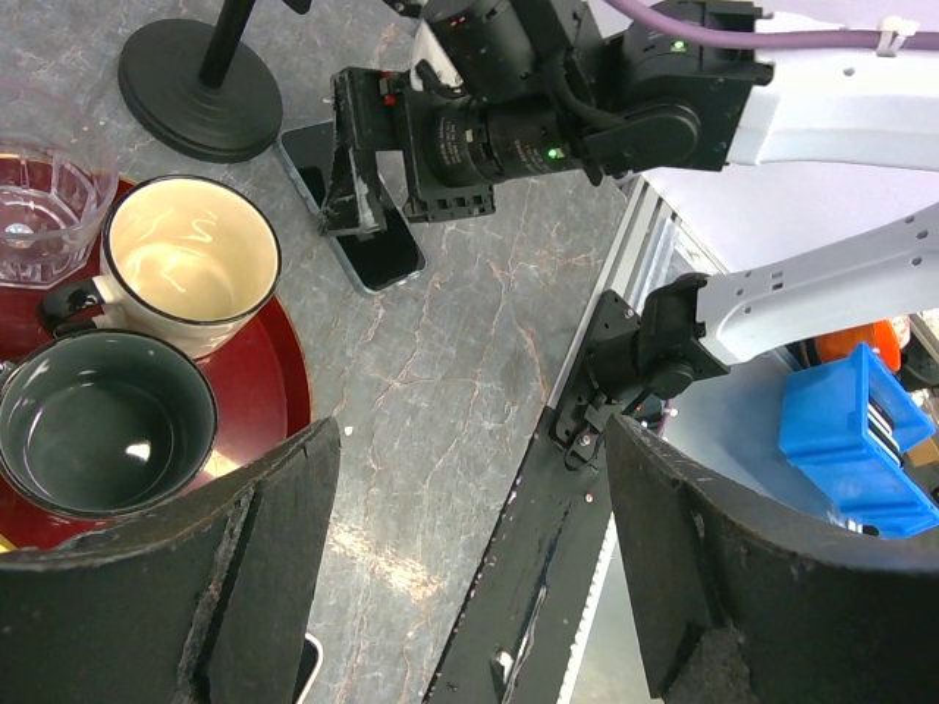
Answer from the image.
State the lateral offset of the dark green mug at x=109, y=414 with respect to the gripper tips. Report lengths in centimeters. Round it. Something like 21cm to the left.
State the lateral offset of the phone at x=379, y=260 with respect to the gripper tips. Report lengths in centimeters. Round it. Something like 8cm to the left.
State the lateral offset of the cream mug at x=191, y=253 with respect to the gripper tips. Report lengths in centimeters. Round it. Something like 18cm to the left.
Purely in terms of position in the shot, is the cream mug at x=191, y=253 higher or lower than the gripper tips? The cream mug at x=191, y=253 is higher in the shot.
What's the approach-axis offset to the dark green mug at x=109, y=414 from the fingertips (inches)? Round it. Around 4in forward.
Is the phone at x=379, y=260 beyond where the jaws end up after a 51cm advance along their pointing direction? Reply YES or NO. NO
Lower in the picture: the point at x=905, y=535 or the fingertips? The point at x=905, y=535 is lower in the picture.
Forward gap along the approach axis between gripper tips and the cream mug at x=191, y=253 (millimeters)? 204mm along the approach axis.
